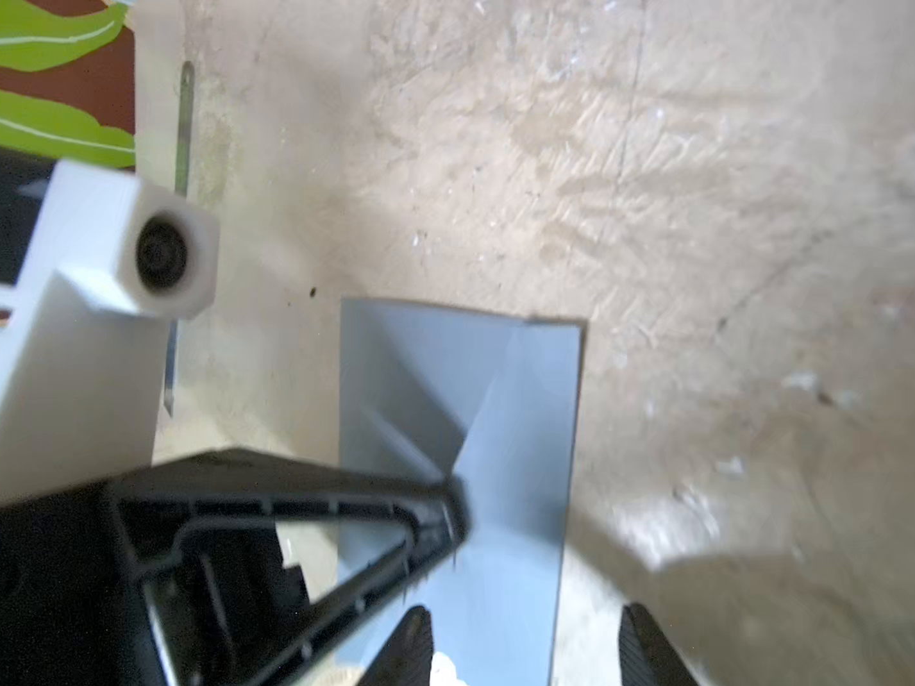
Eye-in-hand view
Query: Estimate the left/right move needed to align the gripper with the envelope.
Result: Looks like 2cm left.
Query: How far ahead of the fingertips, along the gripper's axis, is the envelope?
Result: Close to 6cm.
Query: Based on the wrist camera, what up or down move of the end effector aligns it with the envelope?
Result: Estimate: 3cm up.
